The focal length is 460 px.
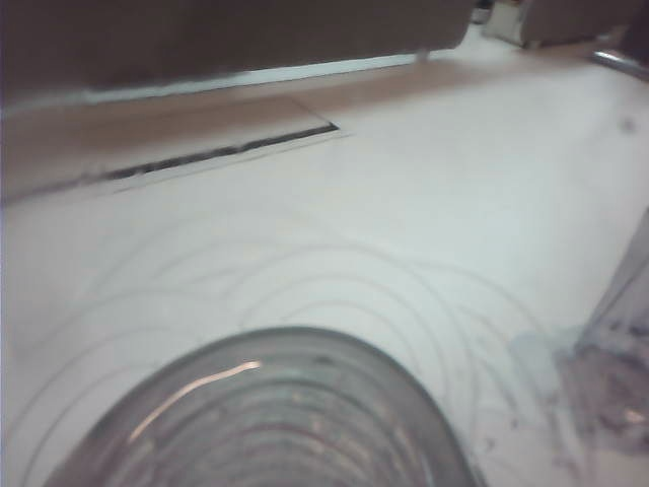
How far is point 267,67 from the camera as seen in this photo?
54.6 centimetres

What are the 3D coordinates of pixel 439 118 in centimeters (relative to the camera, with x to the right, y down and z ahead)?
(12.9, -15.4, 55.9)

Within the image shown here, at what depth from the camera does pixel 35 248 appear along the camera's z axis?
0.276 m

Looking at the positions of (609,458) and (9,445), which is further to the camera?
(609,458)

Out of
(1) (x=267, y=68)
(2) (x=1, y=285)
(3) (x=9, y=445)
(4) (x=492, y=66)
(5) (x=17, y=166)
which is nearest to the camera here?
(3) (x=9, y=445)

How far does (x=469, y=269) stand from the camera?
32.4 centimetres

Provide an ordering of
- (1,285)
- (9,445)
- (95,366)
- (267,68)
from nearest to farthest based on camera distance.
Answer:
(9,445) → (95,366) → (1,285) → (267,68)

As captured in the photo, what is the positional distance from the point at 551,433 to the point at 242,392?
0.152 meters

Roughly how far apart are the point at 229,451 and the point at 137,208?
0.191 meters

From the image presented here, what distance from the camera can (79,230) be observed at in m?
0.294

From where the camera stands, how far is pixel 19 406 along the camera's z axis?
0.197 m

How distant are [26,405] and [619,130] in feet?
2.340

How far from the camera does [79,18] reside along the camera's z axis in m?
0.381

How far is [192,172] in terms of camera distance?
37.1cm

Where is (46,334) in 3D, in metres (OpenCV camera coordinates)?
(-0.142, 0.044, 0.228)

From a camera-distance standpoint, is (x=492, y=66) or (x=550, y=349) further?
(x=492, y=66)

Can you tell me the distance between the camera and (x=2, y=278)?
253 mm

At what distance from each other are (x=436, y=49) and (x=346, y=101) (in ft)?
0.933

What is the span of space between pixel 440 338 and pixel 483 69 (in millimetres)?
651

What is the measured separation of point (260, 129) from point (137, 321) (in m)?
0.262

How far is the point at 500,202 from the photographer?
0.410m

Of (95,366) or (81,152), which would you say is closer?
(95,366)

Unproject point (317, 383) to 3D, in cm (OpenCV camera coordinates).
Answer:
(-0.8, 6.9, 23.1)
